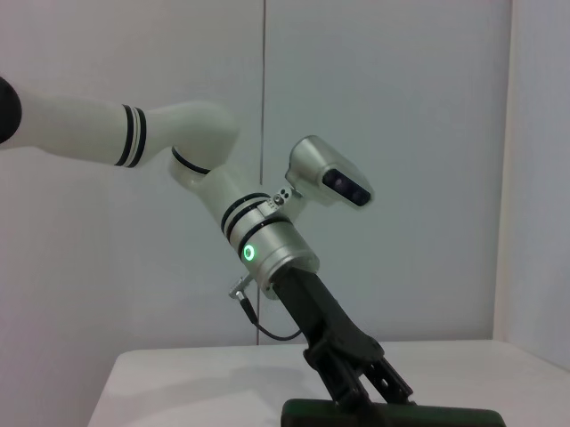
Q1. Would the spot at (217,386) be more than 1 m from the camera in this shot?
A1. no

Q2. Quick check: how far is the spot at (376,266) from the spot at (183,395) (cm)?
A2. approximately 33.1 cm

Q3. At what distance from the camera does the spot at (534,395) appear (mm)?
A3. approximately 624 mm

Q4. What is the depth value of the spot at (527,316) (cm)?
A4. approximately 76.4 cm

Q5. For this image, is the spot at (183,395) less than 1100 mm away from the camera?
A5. yes

